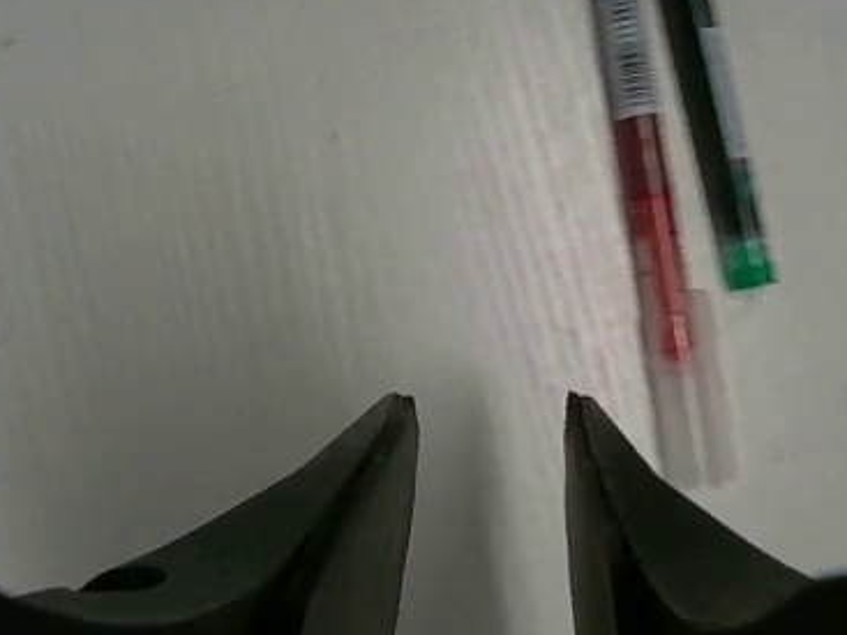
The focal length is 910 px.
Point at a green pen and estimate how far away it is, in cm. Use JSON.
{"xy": [693, 28], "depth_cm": 20.3}
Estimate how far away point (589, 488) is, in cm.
10.6
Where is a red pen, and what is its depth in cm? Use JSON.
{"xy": [688, 391], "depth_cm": 20.6}
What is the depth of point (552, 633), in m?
0.202
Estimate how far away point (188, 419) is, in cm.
19.5
